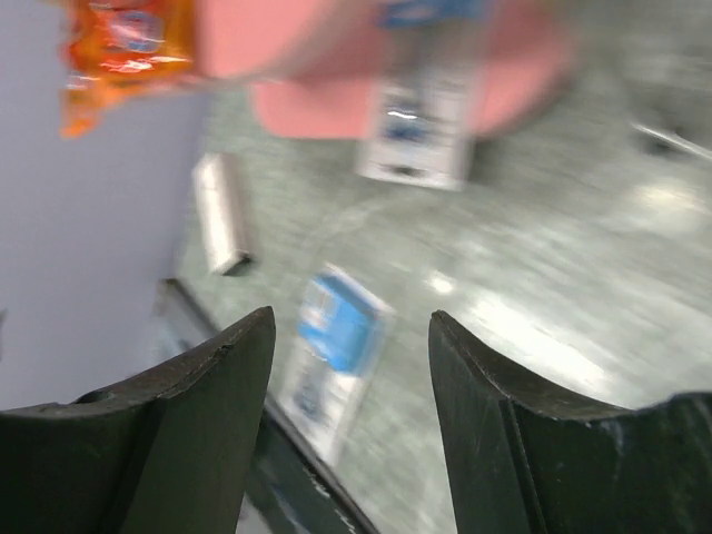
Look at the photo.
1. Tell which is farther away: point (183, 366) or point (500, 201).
Point (500, 201) is the farther one.
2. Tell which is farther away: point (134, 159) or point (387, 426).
Point (134, 159) is the farther one.
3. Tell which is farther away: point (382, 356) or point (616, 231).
Point (382, 356) is the farther one.
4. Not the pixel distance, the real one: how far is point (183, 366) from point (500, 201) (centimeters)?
~28.8 cm
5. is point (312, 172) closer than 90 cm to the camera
Yes.
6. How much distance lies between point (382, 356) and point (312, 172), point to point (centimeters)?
About 22.1 cm, straight-line.
